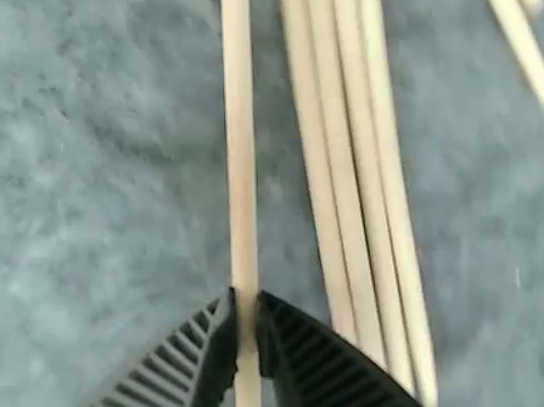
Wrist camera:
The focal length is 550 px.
- Less than 0.3 metres from the camera: is that where the loose chopsticks at (357, 187) is? Yes or no?
- Yes
- Can you tell how far the single chopstick at (237, 124) is from the camera?
- Its depth is about 0.132 metres.
- Which has the larger depth value, pixel (140, 402) or pixel (163, 307)?
- Pixel (163, 307) sits farther back.
- Need depth of pixel (84, 134) from the camera.
- Approximately 0.145 metres.
